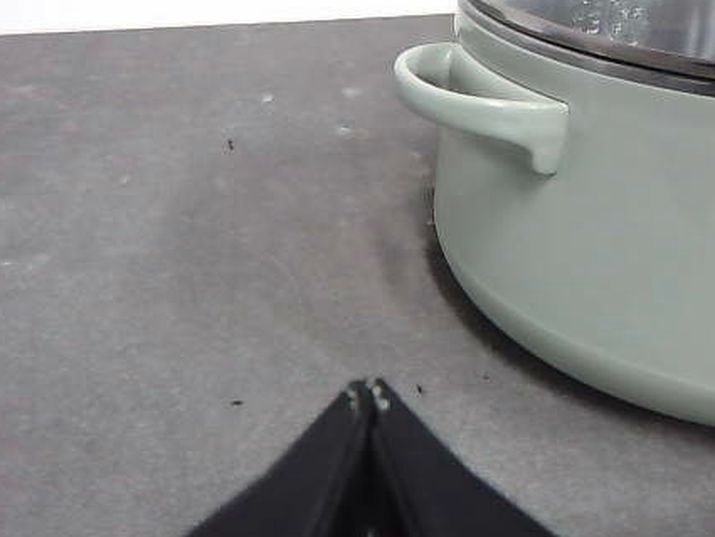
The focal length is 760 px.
(1) How much distance separates the camera from the spot at pixel column 700, row 130 in inches?
Solution: approx. 8.4 inches
(2) How far off is the spot at pixel column 473, row 229 from whoever took this picture in inches?
Solution: approx. 11.8 inches
(3) depth from camera for the spot at pixel column 216, row 59
[inches]
Solution: approx. 25.7 inches
(4) Depth comparison between the spot at pixel column 105, row 5 and the spot at pixel column 79, row 199: which is farther?
Solution: the spot at pixel column 105, row 5
(5) Depth of the spot at pixel column 333, row 431 from the viewer in inches?
Solution: approx. 4.3 inches
(6) Taking depth into account, what's the distance between the spot at pixel column 105, row 5 and the spot at pixel column 700, row 130 in inches?
Solution: approx. 25.1 inches
(7) What's the camera depth reading for the spot at pixel column 320, row 214 in inches?
Solution: approx. 16.8 inches
